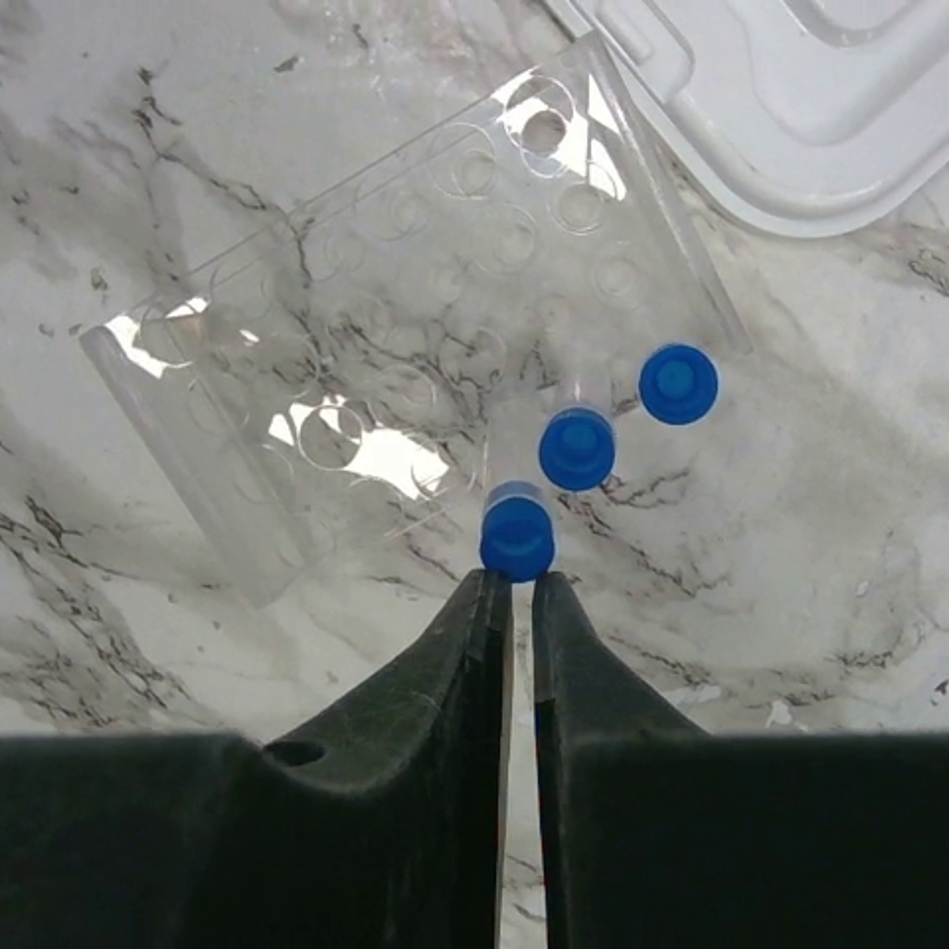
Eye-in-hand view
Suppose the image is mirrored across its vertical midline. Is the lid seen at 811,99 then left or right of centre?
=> left
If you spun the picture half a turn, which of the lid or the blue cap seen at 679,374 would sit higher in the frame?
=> the blue cap
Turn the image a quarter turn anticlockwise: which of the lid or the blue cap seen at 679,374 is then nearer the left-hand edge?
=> the lid
